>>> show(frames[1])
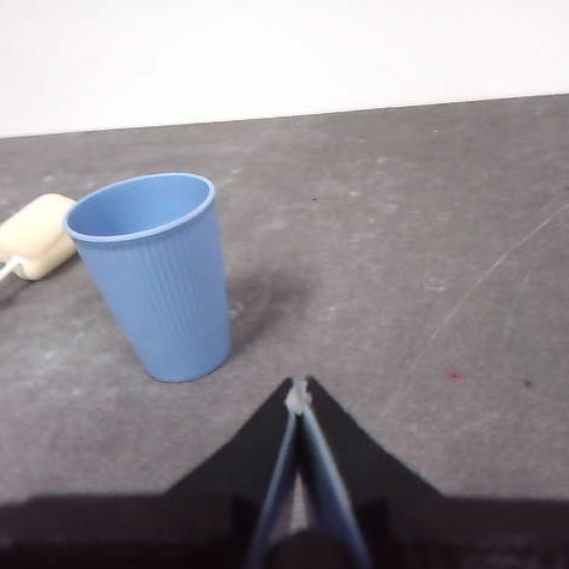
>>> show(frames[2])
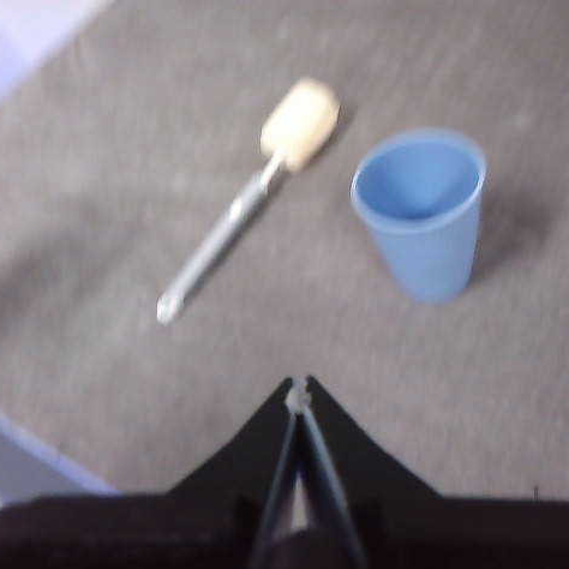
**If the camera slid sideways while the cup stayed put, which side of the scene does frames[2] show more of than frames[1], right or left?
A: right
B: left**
B: left

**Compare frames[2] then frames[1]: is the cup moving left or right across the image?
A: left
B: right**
A: left

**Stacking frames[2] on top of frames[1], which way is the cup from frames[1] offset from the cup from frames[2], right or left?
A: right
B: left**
B: left

